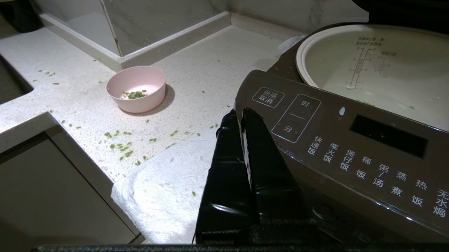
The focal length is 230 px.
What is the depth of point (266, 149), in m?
0.095
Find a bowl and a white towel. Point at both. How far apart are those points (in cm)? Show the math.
Bowl: at (141, 79), depth ≈ 50.4 cm
White towel: at (153, 196), depth ≈ 32.3 cm
Offset across the image ≈ 22.4 cm
Depth offset = 50.4 - 32.3 = 18.1 cm
Distance = √(offset across the image² + depth offset²) = √(22.4² + 18.1²) = 28.8 cm
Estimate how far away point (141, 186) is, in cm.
33.6
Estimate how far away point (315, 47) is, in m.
0.306
